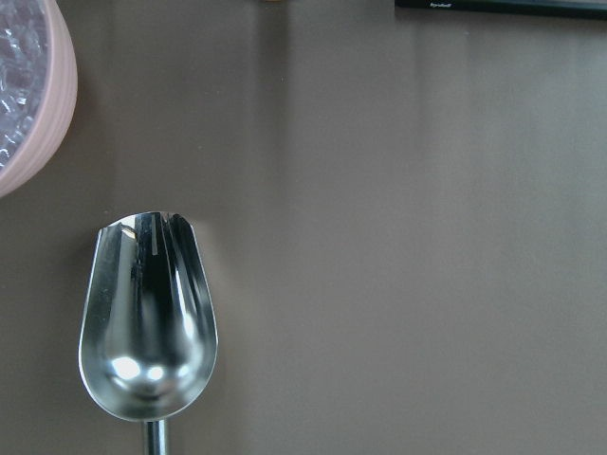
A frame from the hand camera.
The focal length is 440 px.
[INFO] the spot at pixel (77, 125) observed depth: 34.1 cm
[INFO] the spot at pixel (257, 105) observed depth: 34.4 cm
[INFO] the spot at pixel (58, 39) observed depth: 25.5 cm
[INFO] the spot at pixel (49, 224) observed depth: 34.2 cm
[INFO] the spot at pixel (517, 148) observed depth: 35.0 cm
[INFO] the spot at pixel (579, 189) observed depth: 35.2 cm
